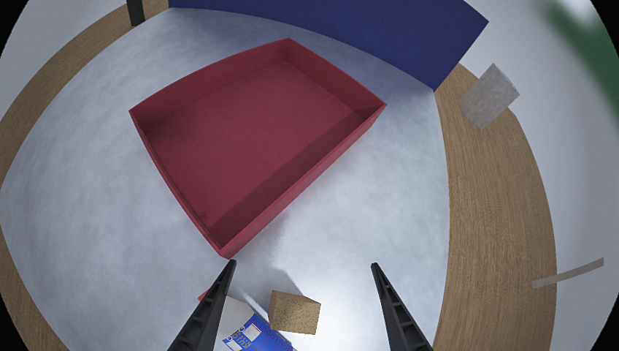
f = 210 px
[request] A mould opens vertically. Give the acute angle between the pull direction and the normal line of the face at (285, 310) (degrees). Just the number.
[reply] 0
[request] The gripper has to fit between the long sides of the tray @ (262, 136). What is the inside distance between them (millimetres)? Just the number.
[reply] 253
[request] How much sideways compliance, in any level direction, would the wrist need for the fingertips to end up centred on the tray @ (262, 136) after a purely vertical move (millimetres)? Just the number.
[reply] 230
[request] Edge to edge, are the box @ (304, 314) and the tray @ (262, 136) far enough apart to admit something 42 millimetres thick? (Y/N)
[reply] Y
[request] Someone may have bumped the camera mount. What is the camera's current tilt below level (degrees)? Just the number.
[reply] 60
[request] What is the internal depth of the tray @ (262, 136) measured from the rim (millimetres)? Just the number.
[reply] 63
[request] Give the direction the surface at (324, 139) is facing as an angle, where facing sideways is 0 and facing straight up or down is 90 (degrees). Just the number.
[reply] 90
